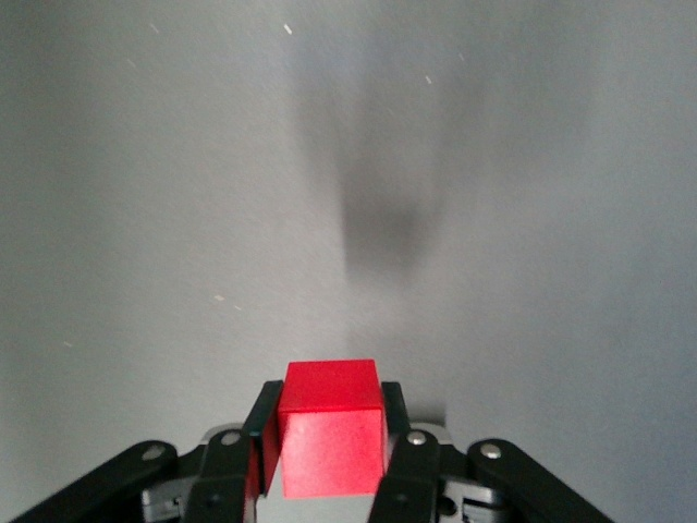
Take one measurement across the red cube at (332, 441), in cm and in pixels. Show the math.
True size ≈ 4.5 cm
Opposite edges: (329, 361), (335, 496)
Size in the image = √((335 − 329)² + (496 − 361)²) = 135 px
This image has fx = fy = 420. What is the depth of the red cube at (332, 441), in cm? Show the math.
Depth = focal length × true size ÷ size in the image = 420 × 4.5 ÷ 135 = 14.0 cm
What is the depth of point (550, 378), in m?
0.253
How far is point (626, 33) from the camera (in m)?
0.191
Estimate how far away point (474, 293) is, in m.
0.237
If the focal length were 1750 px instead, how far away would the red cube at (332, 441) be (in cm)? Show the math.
Depth = focal length × true size ÷ size in the image = 1750 × 4.5 ÷ 135 = 58.3 cm
